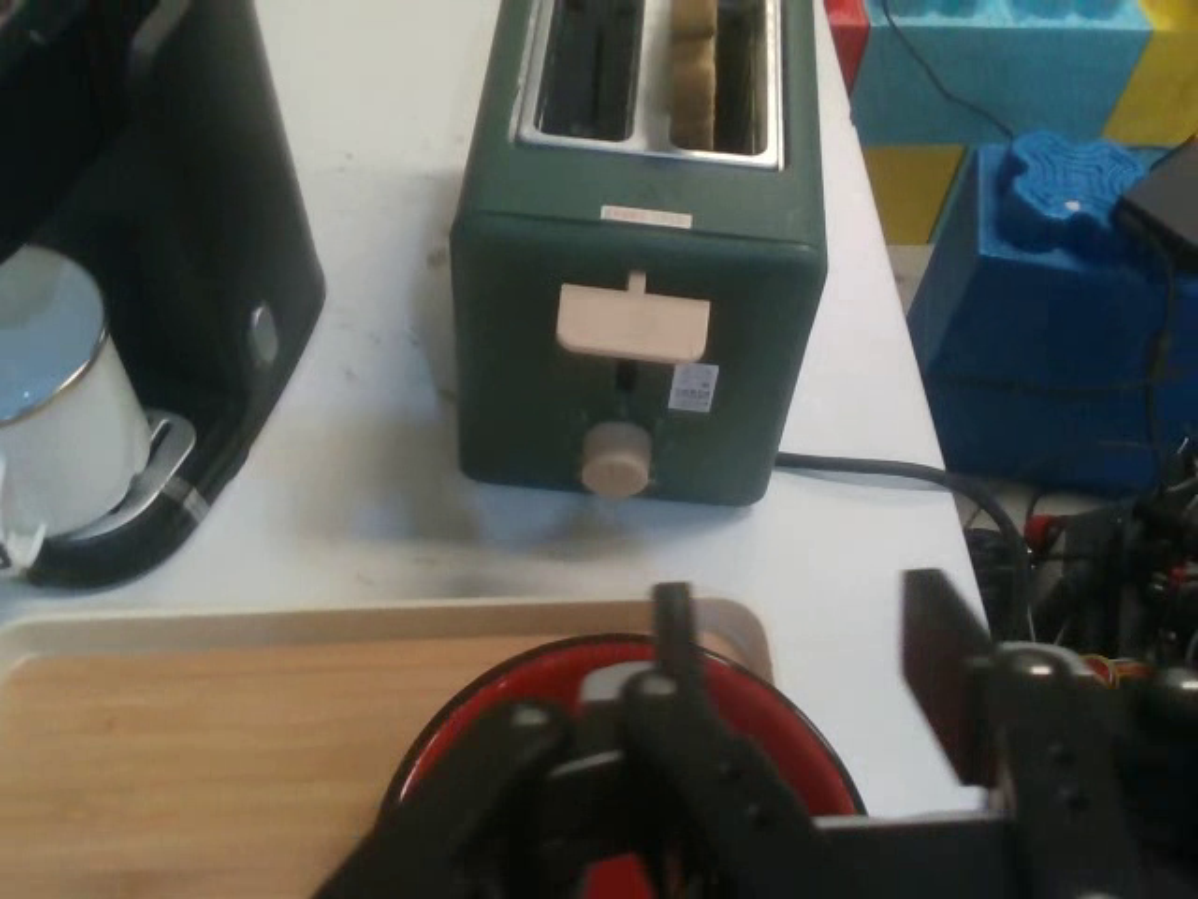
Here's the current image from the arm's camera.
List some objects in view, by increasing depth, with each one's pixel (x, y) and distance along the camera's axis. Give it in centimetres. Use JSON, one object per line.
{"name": "green toaster", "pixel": [639, 242], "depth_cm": 37.0}
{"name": "black coffee machine", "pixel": [143, 143], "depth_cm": 38.3}
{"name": "red bowl", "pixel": [749, 705], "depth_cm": 38.5}
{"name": "bread slice", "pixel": [689, 115], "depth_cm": 40.5}
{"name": "white mug", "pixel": [75, 431], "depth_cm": 41.0}
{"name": "wooden tray", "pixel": [191, 755], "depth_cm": 41.5}
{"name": "large blue toy brick", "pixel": [1034, 323], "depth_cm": 100.2}
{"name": "large blue toy brick", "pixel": [1062, 66], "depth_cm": 118.7}
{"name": "yellow toy brick", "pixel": [910, 184], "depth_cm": 130.5}

